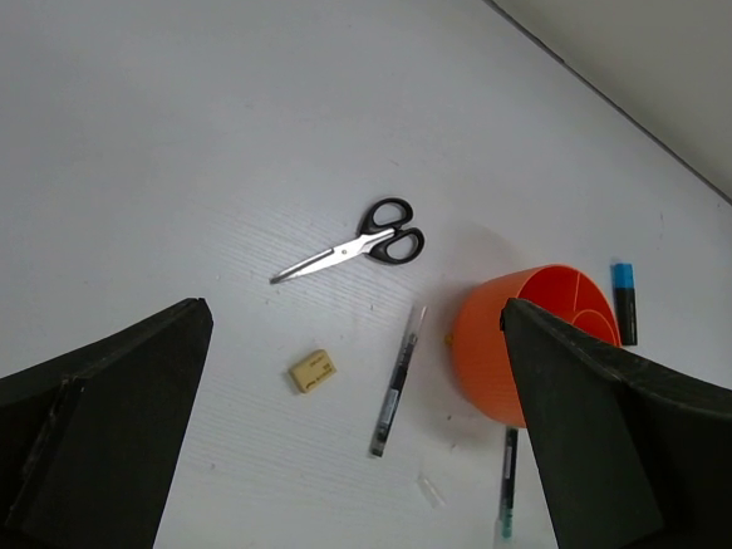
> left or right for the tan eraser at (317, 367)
Left.
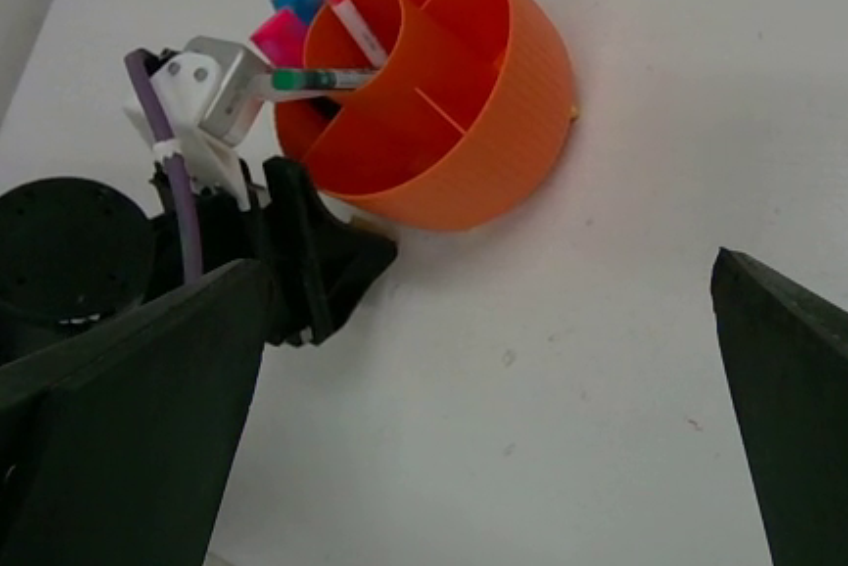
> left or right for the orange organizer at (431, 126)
Left.
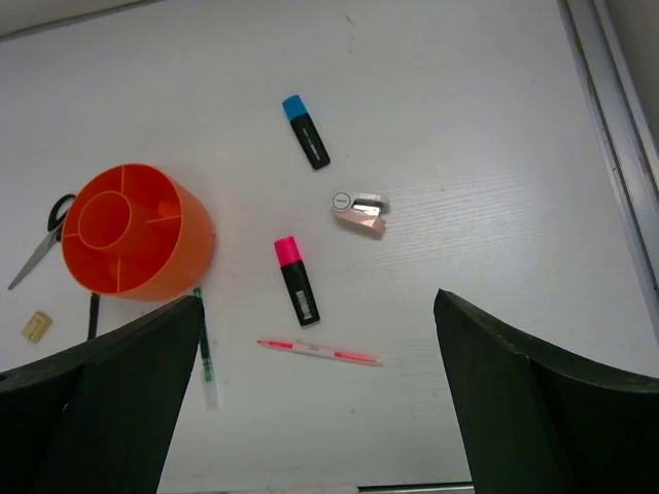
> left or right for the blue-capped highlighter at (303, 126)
Left.
